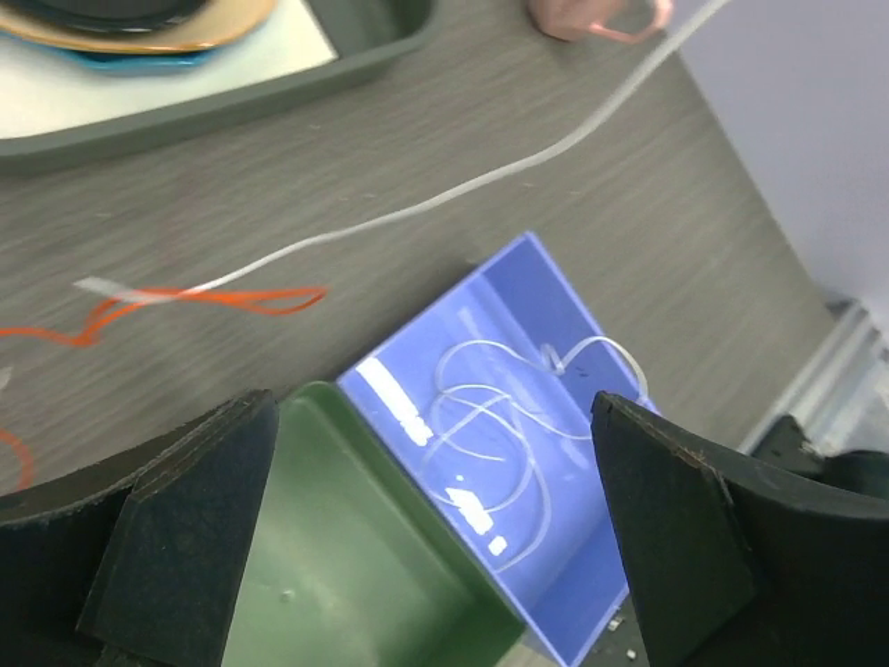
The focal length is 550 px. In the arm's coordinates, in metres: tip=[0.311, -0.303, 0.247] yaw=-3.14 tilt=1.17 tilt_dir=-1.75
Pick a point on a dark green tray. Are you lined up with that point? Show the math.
Dark green tray: at (359, 577)
Spot straight below the gripper: (297, 445)
Gap right in the picture ~ 0.045 m
Gap up in the picture ~ -0.083 m
Picture right, in the arm's axes = (cos(yaw), sin(yaw)) = (cos(-3.14), sin(-3.14)) = (-1.000, -0.002)
Picture up, in the arm's axes = (-sin(yaw), cos(yaw)) = (0.002, -1.000)
Move = gap right * picture right + gap up * picture up = 0.045 * (-1.000, -0.002) + (-0.083) * (0.002, -1.000) = (-0.045, 0.083) m
Goal = tip + move = (0.311, -0.303) + (-0.045, 0.083) = (0.266, -0.220) m
Length of the move = sqrt((-0.045)**2 + 0.083**2) = 0.094 m
Lined up (within 0.02 m)? 0.094 >= 0.02, so no
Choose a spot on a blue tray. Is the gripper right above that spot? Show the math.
Blue tray: at (517, 302)
Spot straight below the gripper: (297, 445)
Gap right in the picture ~ 0.154 m
Gap up in the picture ~ 0.109 m
Picture right, in the arm's axes = (cos(yaw), sin(yaw)) = (cos(-3.14), sin(-3.14)) = (-1.000, -0.002)
Picture up, in the arm's axes = (-sin(yaw), cos(yaw)) = (0.002, -1.000)
Move = gap right * picture right + gap up * picture up = 0.154 * (-1.000, -0.002) + 0.109 * (0.002, -1.000) = (-0.154, -0.109) m
Goal = tip + move = (0.311, -0.303) + (-0.154, -0.109) = (0.157, -0.412) m
Length of the move = sqrt((-0.154)**2 + (-0.109)**2) = 0.189 m
Lined up (within 0.02 m)? 0.189 >= 0.02, so no
